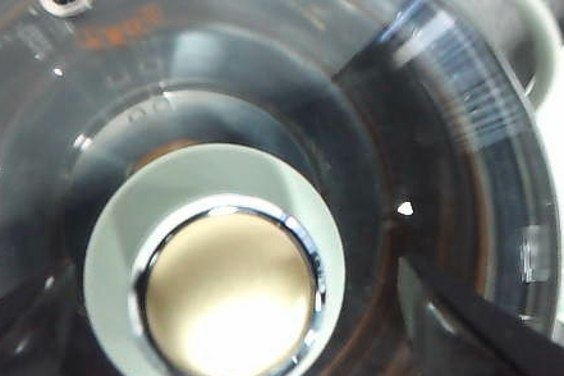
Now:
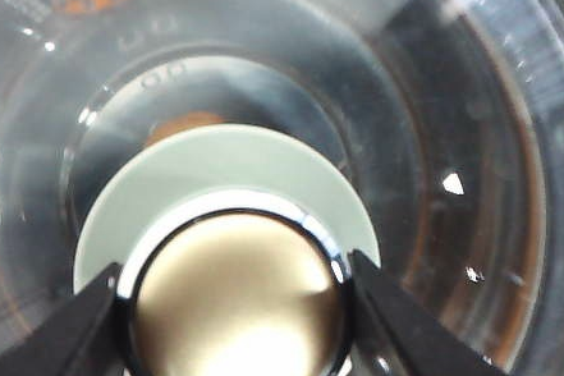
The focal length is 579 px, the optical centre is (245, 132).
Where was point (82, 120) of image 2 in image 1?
[77, 145]
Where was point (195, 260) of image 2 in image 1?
[190, 251]
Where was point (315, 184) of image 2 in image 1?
[288, 196]
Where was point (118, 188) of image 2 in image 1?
[122, 196]
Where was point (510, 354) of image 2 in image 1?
hidden
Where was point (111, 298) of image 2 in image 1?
on the gripper
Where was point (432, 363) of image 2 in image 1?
on the gripper
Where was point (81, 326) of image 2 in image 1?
on the gripper
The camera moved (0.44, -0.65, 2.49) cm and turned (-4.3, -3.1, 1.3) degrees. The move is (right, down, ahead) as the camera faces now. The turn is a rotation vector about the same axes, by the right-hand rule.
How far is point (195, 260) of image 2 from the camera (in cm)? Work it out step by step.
Same point in image 1: (190, 251)
Lens distortion: small
With the camera's turn undone = (190, 251) rotated by (4.3, 3.1, -1.3) degrees = (224, 207)
Shift in y = 207 − 260 = -53 px
Pixels from centre = 207 − 132 = 75 px
Depth = (focal length × move down − pixels from centre × move ahead) / shift = (579 × (-0.65) − 75 × 2.49) / (-53) = (-376.35 − 186.75) / (-53) = -563.1 / (-53) = 10.6 cm
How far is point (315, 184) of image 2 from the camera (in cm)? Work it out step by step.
Same point in image 1: (288, 196)
Lens distortion: small
With the camera's turn undone = (288, 196) rotated by (4.3, 3.1, -1.3) degrees = (320, 151)
Shift in y = 151 − 184 = -33 px
Pixels from centre = 151 − 132 = 19 px
Depth = (focal length × move down − pixels from centre × move ahead) / shift = (579 × (-0.65) − 19 × 2.49) / (-33) = (-376.35 − 47.31) / (-33) = -423.66 / (-33) = 12.8 cm
